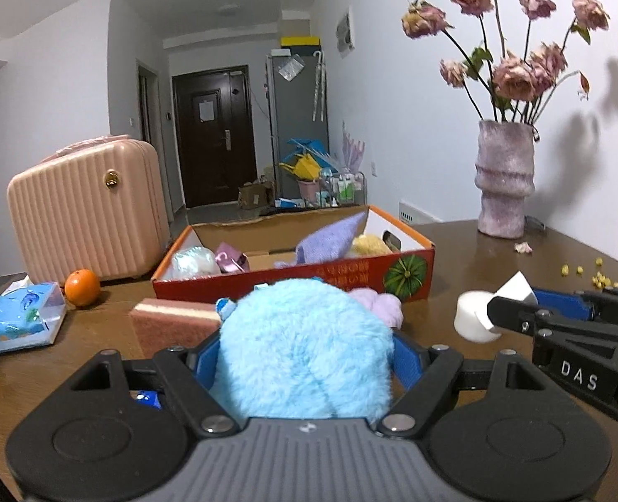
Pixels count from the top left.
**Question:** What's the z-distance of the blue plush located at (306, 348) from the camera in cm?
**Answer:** 11.6

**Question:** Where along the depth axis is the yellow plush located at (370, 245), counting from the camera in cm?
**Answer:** 42.3

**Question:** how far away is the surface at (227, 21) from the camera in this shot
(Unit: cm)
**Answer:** 327.2

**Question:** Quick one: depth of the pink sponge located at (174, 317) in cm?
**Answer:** 23.7

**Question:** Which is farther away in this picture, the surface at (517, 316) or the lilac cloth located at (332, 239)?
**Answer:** lilac cloth located at (332, 239)

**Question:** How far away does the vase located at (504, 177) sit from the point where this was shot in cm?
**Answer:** 50.4

